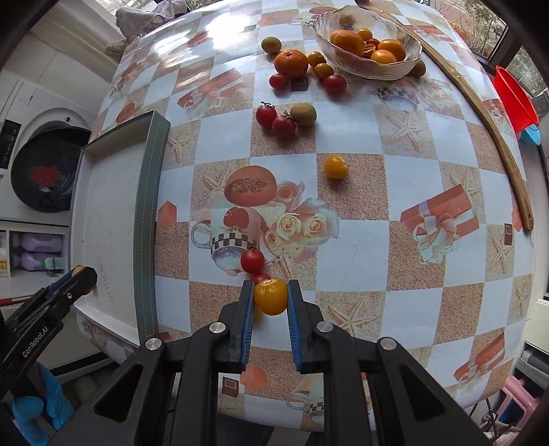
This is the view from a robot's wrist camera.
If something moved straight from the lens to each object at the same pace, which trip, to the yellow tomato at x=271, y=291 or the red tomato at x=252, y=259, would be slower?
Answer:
the red tomato
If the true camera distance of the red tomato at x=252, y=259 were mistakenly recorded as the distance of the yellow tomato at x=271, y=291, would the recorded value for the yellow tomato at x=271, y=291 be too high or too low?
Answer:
too high
